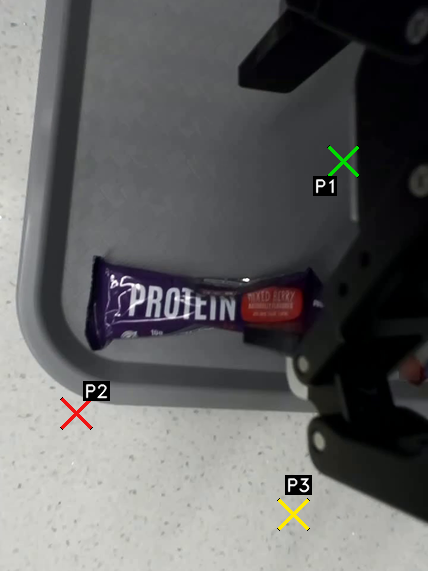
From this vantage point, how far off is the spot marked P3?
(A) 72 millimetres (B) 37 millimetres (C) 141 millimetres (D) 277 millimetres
(D)
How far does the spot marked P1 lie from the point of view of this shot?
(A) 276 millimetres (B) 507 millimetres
(A)
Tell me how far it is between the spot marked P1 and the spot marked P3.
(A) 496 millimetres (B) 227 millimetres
(B)
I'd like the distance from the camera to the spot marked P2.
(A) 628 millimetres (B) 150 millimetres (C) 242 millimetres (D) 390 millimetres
(C)
